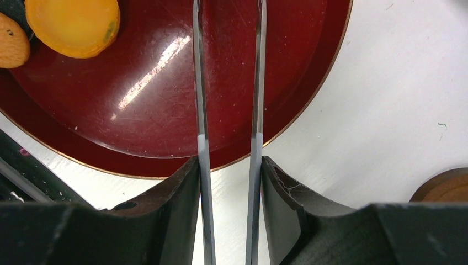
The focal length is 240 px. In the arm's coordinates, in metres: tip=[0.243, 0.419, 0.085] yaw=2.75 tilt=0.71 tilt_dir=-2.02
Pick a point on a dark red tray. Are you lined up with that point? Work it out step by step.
Dark red tray: pixel (104, 107)
Going straight down, the gripper lands at: (227, 137)
Error right in the image ≈ -0.109 m
Error up in the image ≈ 0.029 m
Image right, in the arm's axes = (cos(yaw), sin(yaw)) = (cos(2.75), sin(2.75)) = (-0.924, 0.382)
Image up, in the arm's axes = (-sin(yaw), cos(yaw)) = (-0.382, -0.924)
Move = error right × image right + error up × image up = -0.109 × (-0.924, 0.382) + 0.029 × (-0.382, -0.924) = (0.090, -0.068) m
New position = tip + move = (0.243, 0.419) + (0.090, -0.068) = (0.333, 0.351) m
Length of the move = √(0.090² + (-0.068)²) = 0.113 m
Lined up (within 0.02 m)? 0.113 ≥ 0.02, so no
